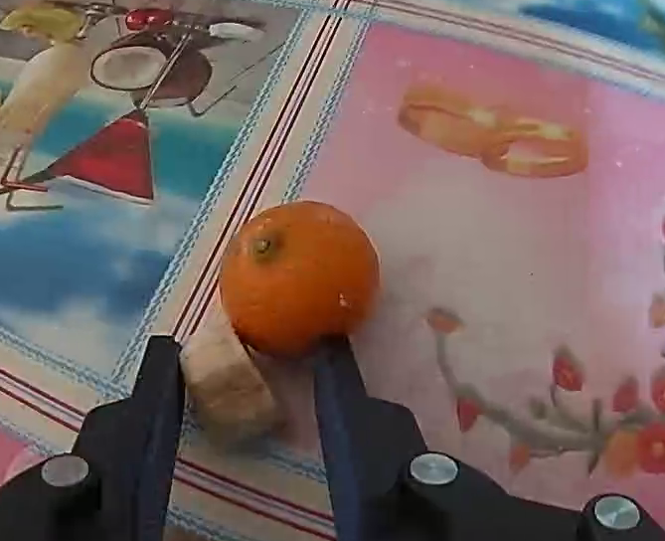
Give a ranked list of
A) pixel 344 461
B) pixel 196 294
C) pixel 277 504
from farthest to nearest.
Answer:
pixel 196 294 → pixel 277 504 → pixel 344 461

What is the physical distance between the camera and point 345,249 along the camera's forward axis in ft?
0.384

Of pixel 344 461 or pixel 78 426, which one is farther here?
pixel 78 426

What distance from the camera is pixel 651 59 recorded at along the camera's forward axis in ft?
0.565

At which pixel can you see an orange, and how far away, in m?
(300,277), 0.114 m

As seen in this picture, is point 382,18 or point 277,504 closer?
point 277,504

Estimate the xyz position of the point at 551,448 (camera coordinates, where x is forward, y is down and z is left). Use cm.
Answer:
(12.2, 3.8, -4.7)

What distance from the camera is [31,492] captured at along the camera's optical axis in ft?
0.233

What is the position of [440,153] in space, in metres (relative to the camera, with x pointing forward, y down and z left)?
(0.155, -0.030, -0.028)

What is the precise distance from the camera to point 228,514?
11.6 cm

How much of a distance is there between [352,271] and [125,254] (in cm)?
6.0

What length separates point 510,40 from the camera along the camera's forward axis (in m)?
0.175

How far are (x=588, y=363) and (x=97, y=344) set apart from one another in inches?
4.38

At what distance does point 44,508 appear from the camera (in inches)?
2.72

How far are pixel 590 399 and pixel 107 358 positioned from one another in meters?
0.108

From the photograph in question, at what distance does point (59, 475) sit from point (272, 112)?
0.115 meters

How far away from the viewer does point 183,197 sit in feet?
0.493

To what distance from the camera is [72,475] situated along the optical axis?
76 millimetres
